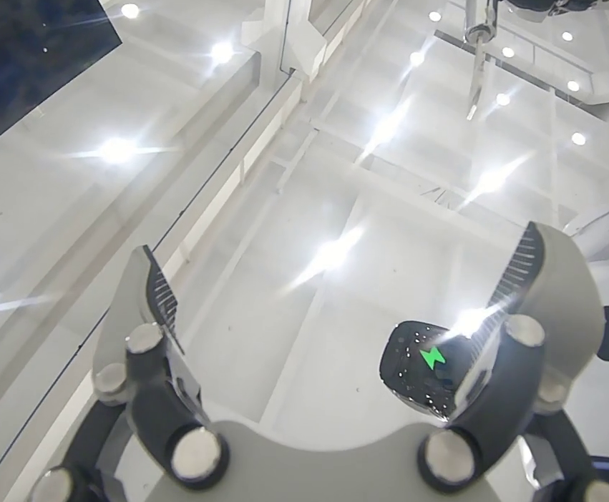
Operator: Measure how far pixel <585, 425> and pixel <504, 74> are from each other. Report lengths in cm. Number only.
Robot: 593.1
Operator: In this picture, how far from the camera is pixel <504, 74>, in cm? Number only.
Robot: 482.9
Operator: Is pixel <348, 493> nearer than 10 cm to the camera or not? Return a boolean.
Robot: True
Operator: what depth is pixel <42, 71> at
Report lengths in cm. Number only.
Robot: 258.6
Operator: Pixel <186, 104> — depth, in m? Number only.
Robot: 4.352
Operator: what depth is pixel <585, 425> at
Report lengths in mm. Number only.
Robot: 348
